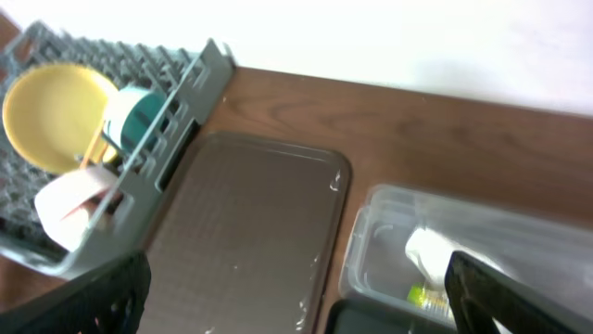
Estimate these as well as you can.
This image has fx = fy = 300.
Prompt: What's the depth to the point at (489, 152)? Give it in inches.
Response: Around 19.0 inches

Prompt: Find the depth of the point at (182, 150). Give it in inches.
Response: Around 21.7 inches

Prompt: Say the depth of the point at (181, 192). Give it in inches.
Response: Around 20.7 inches

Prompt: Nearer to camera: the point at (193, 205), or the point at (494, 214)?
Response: The point at (494, 214)

